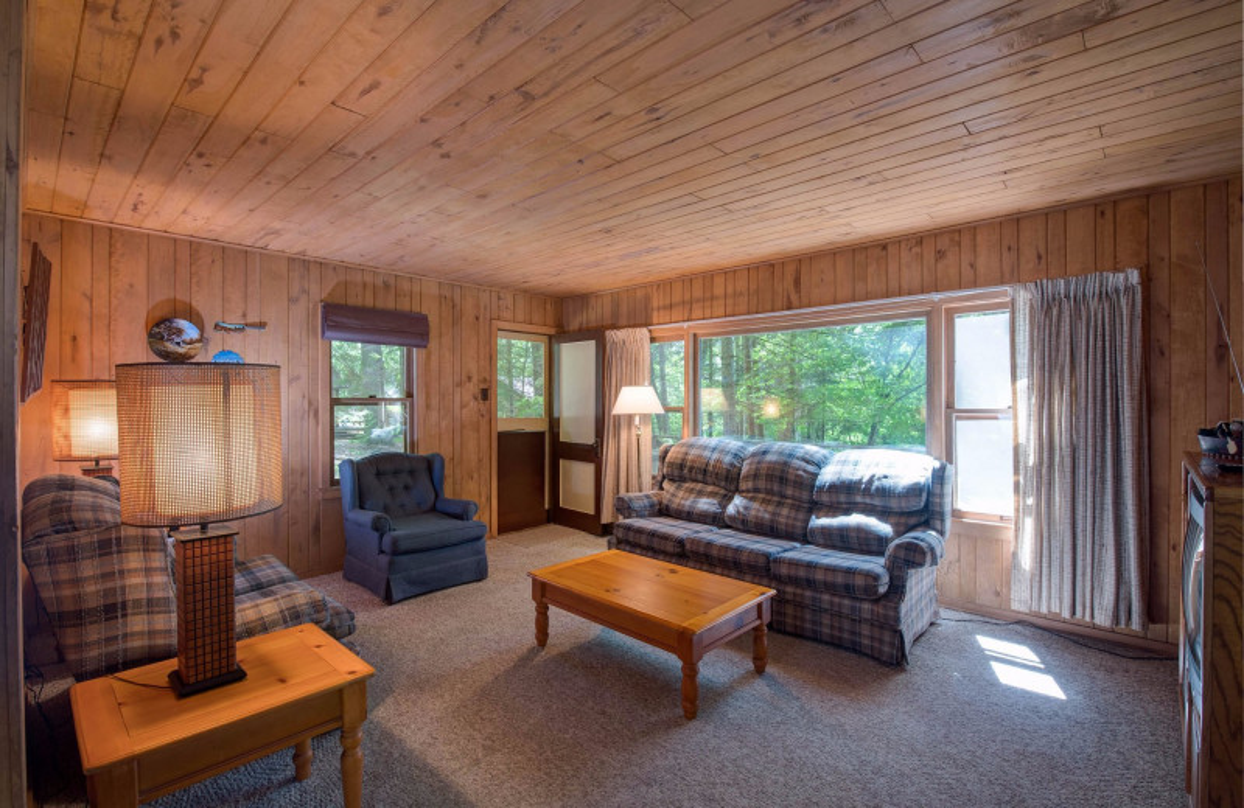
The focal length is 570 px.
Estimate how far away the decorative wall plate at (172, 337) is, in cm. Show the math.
Opposite edges: (147, 340), (203, 340)
Real span ≈ 37.2 cm
Span in the image = 203 − 147 = 56 px
Distance from the camera = focal length × real span ÷ span in the image = 570 × 37.2 ÷ 56 = 378.6 cm
